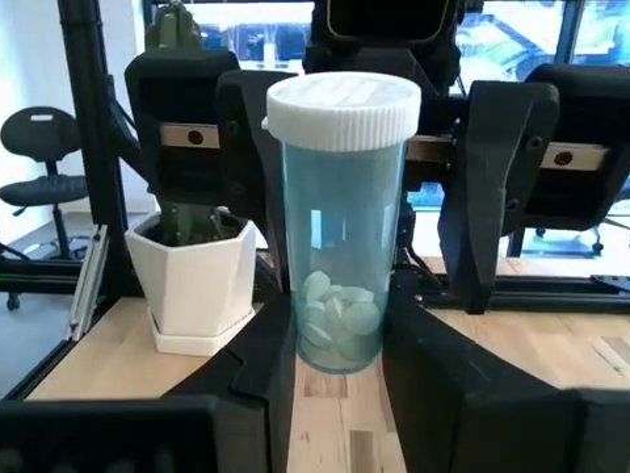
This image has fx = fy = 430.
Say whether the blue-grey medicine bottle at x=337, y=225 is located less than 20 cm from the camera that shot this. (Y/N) Y
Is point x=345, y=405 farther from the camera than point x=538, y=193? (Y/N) Y
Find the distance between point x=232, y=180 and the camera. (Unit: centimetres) 16.6 cm
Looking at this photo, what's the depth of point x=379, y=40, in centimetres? 18.2 cm
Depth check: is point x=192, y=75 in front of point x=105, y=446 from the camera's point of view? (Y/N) N
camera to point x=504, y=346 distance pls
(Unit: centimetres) 50.8 cm
